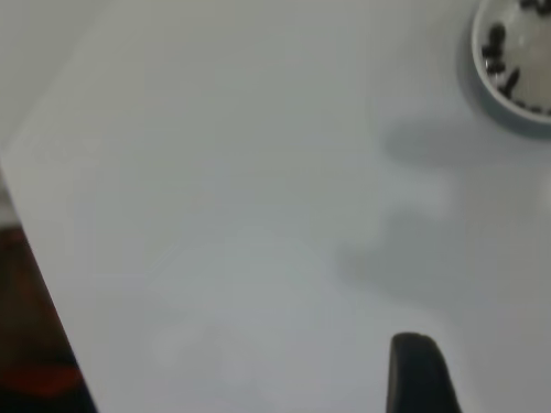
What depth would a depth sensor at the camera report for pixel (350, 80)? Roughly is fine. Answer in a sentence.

Looking through the camera, pixel (350, 80) is about 43 centimetres away.

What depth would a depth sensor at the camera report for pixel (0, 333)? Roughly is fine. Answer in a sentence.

Looking through the camera, pixel (0, 333) is about 174 centimetres away.

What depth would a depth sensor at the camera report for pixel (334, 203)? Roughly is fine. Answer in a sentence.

Looking through the camera, pixel (334, 203) is about 44 centimetres away.

